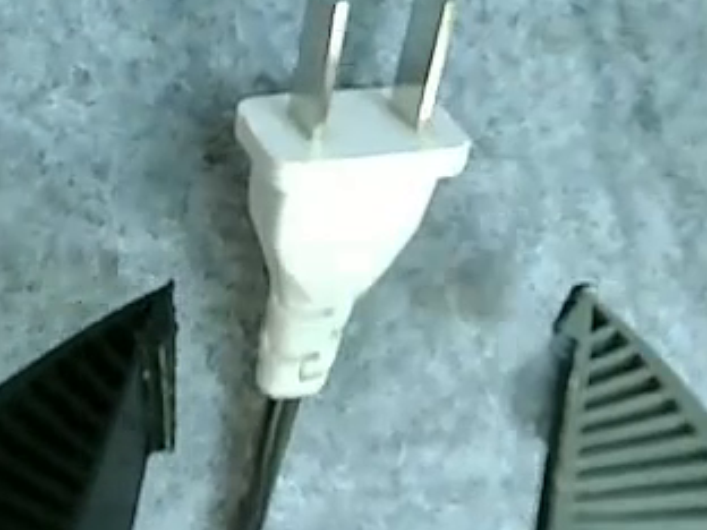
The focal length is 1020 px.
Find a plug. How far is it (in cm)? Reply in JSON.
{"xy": [350, 164], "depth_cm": 10.4}
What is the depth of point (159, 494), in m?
0.144
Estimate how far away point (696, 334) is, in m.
0.129
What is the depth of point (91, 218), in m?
0.126
